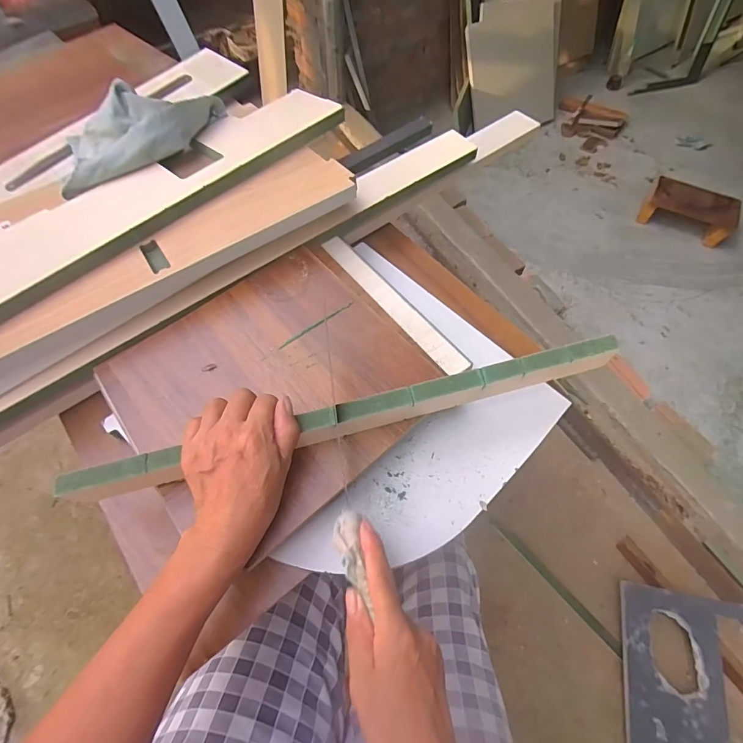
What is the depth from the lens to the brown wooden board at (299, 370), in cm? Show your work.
Opposite edges: (138, 452), (339, 269)
Actual size across the line of sight: about 26.2 cm
Apparent size = sqrt((339 - 138)^2 + (452 - 269)^2) = 272 px
Focal length: about 410 px
Distance = focal length * actual size / apparent size = 410 * 26.2 / 272 = 39.5 cm
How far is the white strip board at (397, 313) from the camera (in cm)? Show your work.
Opposite edges: (329, 240), (461, 372)
Actual size across the line of sight: about 20.4 cm
Apparent size = sqrt((461 - 329)^2 + (372 - 240)^2) = 187 px
Distance = focal length * actual size / apparent size = 410 * 20.4 / 187 = 44.7 cm
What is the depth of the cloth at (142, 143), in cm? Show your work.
Opposite edges: (64, 182), (223, 115)
Actual size across the line of sight: about 19.7 cm
Apparent size = sqrt((223 - 64)^2 + (182 - 115)^2) = 173 px
Distance = focal length * actual size / apparent size = 410 * 19.7 / 173 = 46.7 cm
